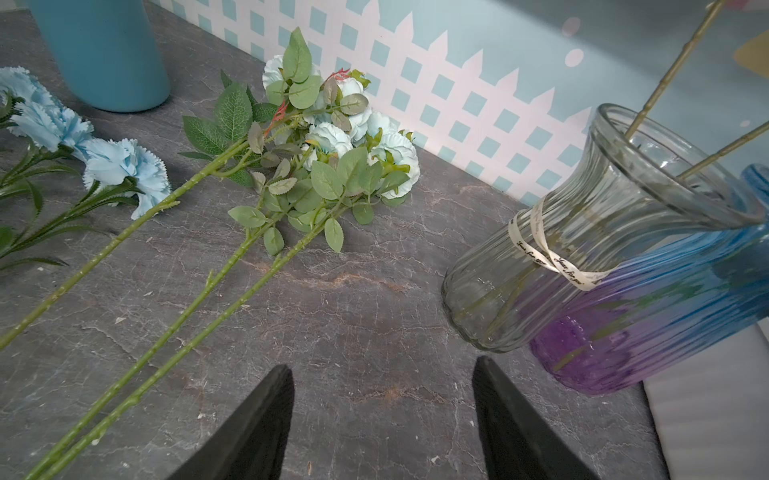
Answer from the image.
Question: Is pulling the teal vase located at (97, 34) to the left in the photo a way to move it away from the cream ribbon located at (586, 281)?
Answer: yes

Question: Scanning the photo from right to left, which object comes up first: the blue carnation located at (121, 159) or the cream ribbon located at (586, 281)?
Answer: the cream ribbon

Question: A graduated filter darkens the photo progressively toward its top edge. Which of the blue carnation located at (121, 159) or the teal vase located at (97, 34) gets darkened more?
Answer: the teal vase

Question: Suppose a robot drags the teal vase located at (97, 34) a little to the right. Relative to the image, is that toward the centre or away from the centre?
Answer: toward the centre

Question: Which direction, right or left, would the blue carnation located at (121, 159) travel in this view if relocated farther from the gripper on the same side?
Answer: left

Question: Ranking the objects by how close they appear to the image's bottom edge, closest first, does the cream ribbon located at (586, 281) rank above the teal vase located at (97, 34)?
Answer: yes

